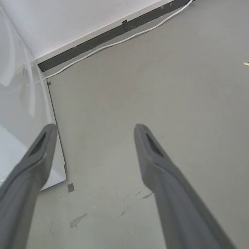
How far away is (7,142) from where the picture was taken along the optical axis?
0.295 m

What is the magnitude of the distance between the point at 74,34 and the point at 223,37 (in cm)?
53.4

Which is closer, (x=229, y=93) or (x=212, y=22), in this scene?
(x=229, y=93)

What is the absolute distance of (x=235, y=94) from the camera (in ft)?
1.871

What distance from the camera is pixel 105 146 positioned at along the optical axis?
0.545 m

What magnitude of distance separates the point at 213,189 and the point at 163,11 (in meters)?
0.712

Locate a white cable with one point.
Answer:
(112, 44)

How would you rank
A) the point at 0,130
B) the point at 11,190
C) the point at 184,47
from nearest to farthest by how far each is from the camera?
the point at 11,190
the point at 0,130
the point at 184,47

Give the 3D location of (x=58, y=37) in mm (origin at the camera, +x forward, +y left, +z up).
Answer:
(730, 259, 345)

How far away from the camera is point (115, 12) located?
0.751m

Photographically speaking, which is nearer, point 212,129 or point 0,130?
point 0,130

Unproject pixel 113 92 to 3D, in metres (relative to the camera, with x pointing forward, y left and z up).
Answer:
(0.656, 0.040, 0.107)

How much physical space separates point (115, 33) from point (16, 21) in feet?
1.274

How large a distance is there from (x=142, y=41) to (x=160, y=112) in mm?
358

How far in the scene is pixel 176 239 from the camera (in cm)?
6.7

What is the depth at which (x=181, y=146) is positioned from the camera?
511 mm

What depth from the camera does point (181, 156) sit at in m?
0.496

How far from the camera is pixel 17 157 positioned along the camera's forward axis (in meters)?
0.332
